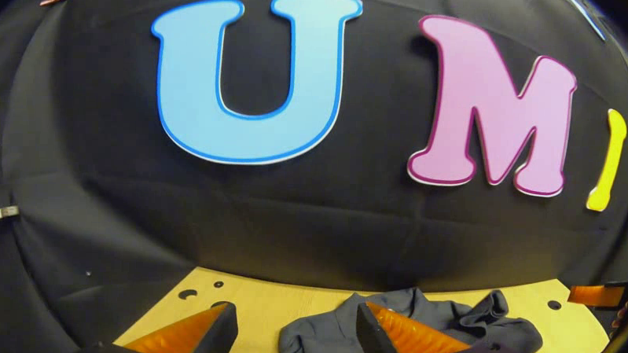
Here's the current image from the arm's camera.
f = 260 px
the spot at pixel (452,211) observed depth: 38 cm
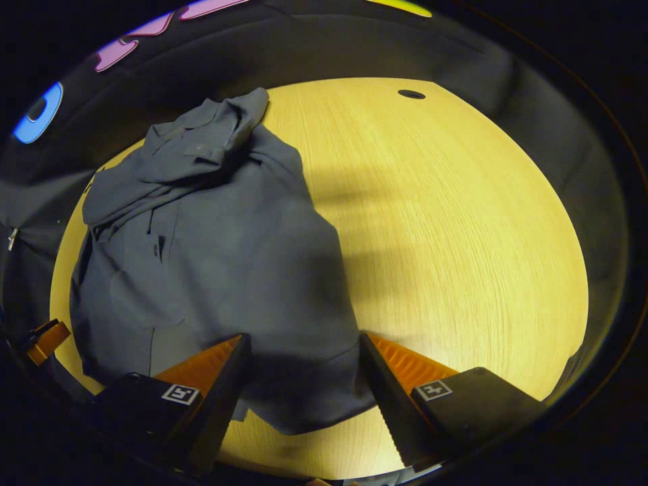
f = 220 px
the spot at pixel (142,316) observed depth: 15 cm
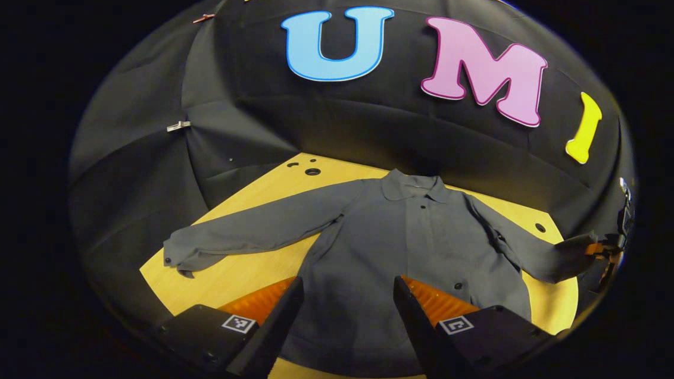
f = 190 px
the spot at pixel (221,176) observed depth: 75 cm
